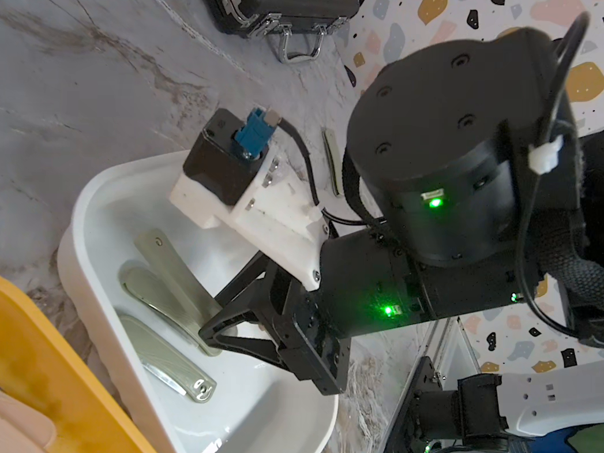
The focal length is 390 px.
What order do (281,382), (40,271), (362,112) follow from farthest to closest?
(281,382)
(40,271)
(362,112)

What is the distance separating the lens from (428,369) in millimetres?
608

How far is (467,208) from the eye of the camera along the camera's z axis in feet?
0.439

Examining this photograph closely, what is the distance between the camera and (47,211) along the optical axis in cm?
26.1

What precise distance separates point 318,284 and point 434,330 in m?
0.542

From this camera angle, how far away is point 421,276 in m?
0.191

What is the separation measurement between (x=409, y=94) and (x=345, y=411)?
38.1 centimetres

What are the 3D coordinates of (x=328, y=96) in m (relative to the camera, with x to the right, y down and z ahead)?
(0.040, -0.183, 0.628)

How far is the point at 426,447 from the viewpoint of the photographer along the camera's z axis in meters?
0.519

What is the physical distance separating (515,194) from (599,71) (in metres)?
0.620

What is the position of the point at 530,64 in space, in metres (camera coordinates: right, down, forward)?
(0.070, -0.045, 0.127)

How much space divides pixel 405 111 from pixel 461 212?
0.040m

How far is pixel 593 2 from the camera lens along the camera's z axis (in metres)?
0.583

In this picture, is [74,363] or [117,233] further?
[117,233]

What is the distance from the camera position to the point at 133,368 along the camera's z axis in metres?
0.209

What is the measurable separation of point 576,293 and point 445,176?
3.53 inches

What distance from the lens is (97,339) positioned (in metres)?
0.241

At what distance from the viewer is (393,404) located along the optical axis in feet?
1.709

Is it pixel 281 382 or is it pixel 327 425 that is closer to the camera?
pixel 327 425

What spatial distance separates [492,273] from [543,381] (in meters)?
0.359

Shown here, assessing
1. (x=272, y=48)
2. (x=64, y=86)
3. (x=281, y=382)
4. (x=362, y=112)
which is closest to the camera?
(x=362, y=112)

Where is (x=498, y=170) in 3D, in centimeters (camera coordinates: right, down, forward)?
(6.3, -1.6, 12.8)
